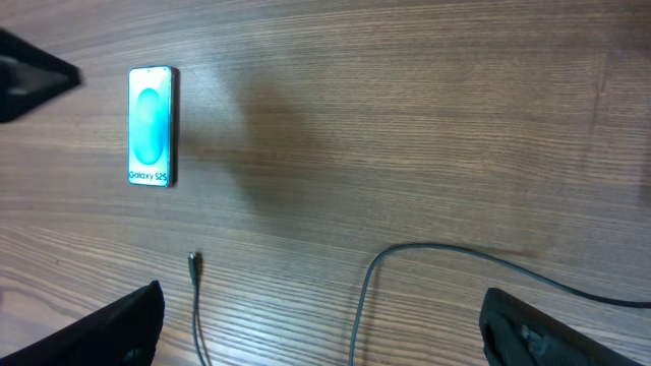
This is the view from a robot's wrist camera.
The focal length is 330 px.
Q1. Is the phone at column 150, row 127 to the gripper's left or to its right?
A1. left

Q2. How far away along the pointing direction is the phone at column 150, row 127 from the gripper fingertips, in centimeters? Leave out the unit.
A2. 32.1

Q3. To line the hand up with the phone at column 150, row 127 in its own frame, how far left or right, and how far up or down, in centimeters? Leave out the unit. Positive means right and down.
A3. -21.3, 3.5

